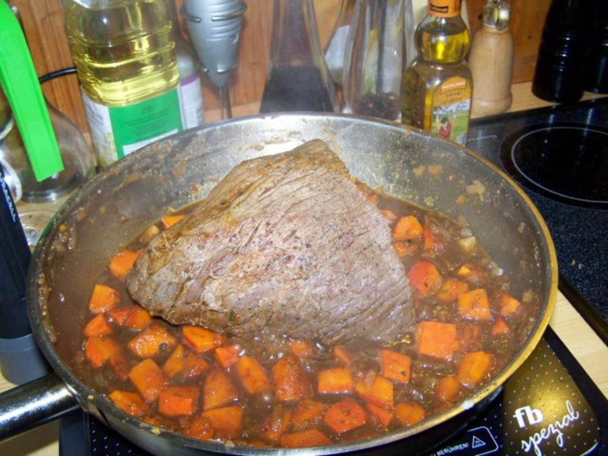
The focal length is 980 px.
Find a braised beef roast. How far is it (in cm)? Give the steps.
Pixel: (280, 256)
Edges: (139, 256), (397, 256)
Span in the image = 397 - 139 = 258 px
Real span: about 16.0 cm
Depth = focal length * real span / span in the image = 980 * 16.0 / 258 = 60.8 cm
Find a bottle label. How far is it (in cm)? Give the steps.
Pixel: (130, 124)
Edges: (90, 136), (179, 111)
Span in the image = sqrt((179 - 90)^2 + (136 - 111)^2) = 92 px
Real span: about 7.0 cm
Depth = focal length * real span / span in the image = 980 * 7.0 / 92 = 74.6 cm
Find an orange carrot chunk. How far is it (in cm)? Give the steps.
Pixel: (305, 439)
Edges: (280, 440), (328, 438)
Span in the image = sqrt((328 - 280)^2 + (440 - 438)^2) = 48 px
Real span: about 2.8 cm
Depth = focal length * real span / span in the image = 980 * 2.8 / 48 = 57.2 cm
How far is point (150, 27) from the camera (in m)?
0.737
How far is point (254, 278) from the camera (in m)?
0.596
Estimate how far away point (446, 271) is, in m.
0.678
